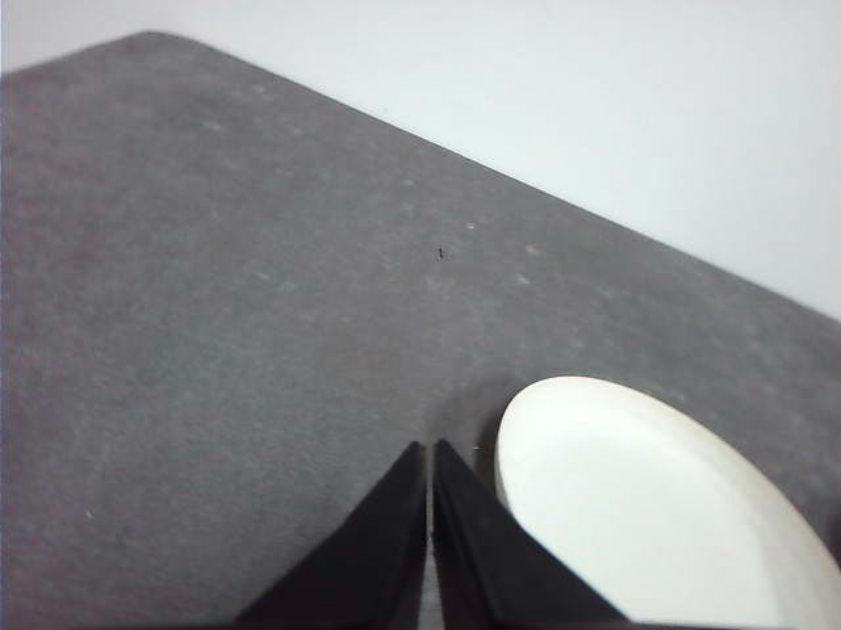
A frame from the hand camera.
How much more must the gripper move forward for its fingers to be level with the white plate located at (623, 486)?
17.5 centimeters

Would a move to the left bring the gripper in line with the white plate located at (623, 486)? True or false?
false

